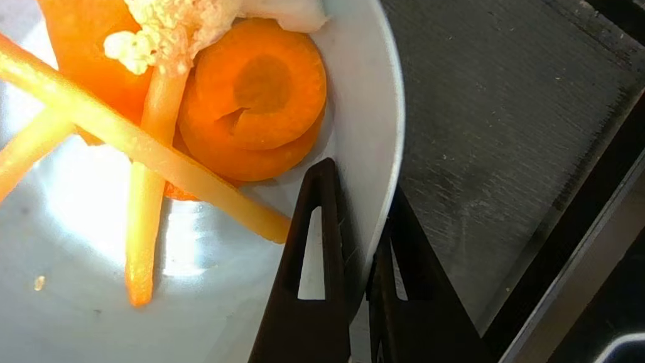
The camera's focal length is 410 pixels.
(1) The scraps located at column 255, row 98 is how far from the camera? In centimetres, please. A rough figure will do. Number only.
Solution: 12
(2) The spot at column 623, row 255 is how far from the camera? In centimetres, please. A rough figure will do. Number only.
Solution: 16
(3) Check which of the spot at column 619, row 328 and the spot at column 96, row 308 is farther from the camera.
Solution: spot at column 619, row 328
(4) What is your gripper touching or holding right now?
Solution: My black gripper fingers are on either side of the rim of the pale bowl.
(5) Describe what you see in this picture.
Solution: A black two-fingered gripper is at the rim of a pale, shiny bowl holding orange slices and sticks that look like carrot and a whitish floret, with a dark, scuffed surface to the right.
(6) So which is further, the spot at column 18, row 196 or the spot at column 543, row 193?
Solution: spot at column 543, row 193
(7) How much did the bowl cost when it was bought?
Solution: Can't tell from the photo.
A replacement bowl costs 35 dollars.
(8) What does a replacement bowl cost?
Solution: A replacement bowl costs 35 dollars.
